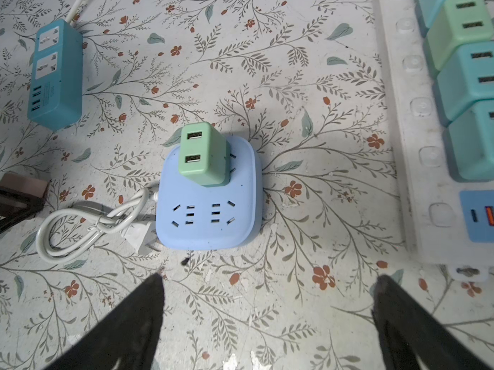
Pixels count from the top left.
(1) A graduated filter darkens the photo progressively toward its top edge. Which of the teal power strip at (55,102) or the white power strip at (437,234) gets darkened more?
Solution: The teal power strip.
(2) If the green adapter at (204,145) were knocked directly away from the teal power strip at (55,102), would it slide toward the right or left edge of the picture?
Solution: Right.
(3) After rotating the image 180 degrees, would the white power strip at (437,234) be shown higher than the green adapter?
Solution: Yes.
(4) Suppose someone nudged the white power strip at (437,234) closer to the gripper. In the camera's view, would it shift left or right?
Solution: Left.
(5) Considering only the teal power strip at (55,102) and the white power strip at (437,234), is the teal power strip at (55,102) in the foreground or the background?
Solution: The background.
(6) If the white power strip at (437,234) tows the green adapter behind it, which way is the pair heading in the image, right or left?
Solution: Right.
